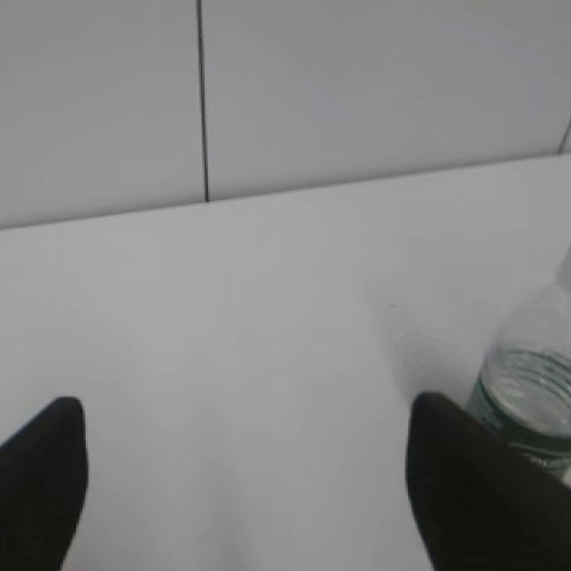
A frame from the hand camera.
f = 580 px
Question: gripper pushed 3 inches where it points... still short of the bottle? Write 1 for yes and 0 for no.
Answer: 1

Question: I need to center on the bottle. Shift left or right?
Answer: right

